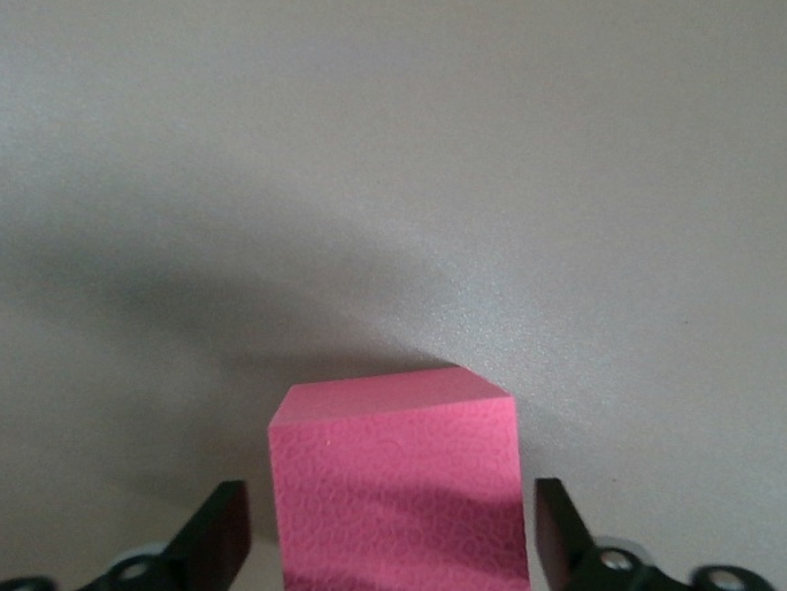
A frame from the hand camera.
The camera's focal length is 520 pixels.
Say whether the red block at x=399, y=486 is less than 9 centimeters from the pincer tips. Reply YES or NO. YES.
